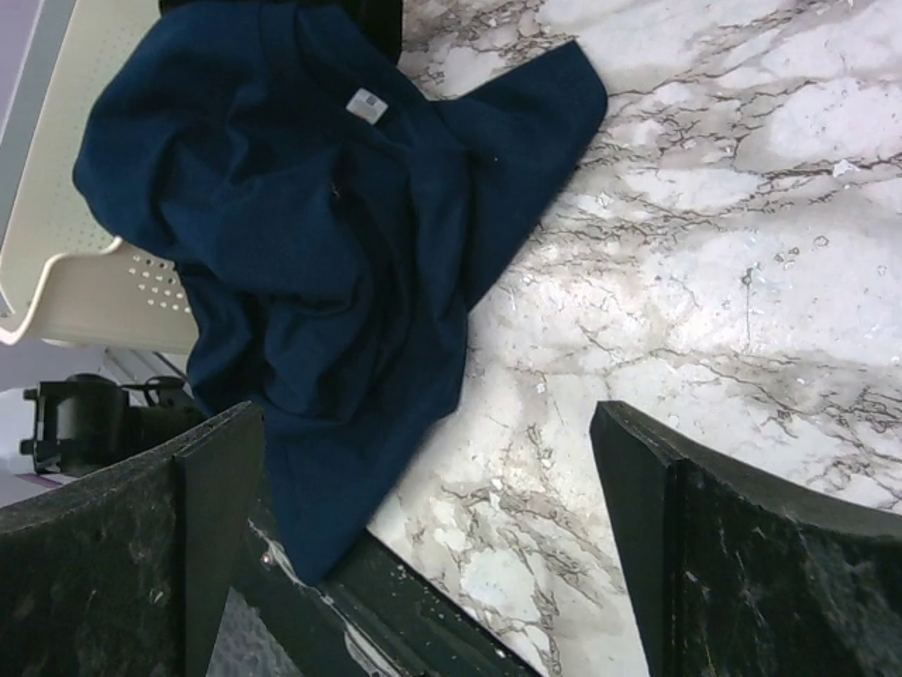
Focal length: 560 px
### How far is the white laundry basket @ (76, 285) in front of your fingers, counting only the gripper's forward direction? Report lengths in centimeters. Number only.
20.1

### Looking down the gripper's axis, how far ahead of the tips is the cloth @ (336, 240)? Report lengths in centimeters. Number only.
18.9

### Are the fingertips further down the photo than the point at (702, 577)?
no

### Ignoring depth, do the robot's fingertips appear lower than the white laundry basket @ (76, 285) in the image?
yes

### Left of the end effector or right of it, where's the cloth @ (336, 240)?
left

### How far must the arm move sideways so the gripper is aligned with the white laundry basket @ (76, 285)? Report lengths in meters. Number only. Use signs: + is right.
-0.257

